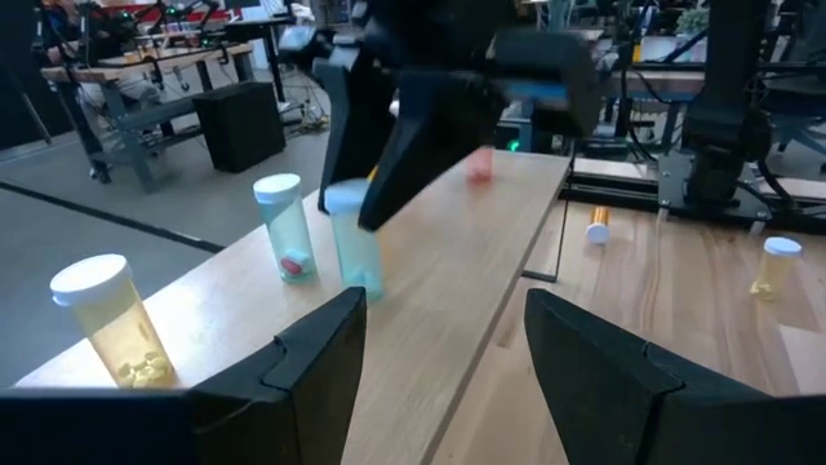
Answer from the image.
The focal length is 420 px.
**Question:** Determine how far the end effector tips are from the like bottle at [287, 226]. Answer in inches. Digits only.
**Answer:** 6.4

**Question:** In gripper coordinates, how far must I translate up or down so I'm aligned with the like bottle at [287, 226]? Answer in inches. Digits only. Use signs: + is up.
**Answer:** -0.9

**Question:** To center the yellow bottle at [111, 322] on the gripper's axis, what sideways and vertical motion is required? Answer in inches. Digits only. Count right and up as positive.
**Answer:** (-5.3, -1.4)

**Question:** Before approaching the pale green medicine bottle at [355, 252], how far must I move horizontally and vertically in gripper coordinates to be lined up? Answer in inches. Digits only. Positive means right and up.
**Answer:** (-1.7, -1.2)

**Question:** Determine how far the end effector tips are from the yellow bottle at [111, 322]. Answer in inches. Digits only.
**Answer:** 5.8

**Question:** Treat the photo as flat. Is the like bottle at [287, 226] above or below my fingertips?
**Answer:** above

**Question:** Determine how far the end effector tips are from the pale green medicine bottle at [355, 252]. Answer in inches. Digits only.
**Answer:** 5.0

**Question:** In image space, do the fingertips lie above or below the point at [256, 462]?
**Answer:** above

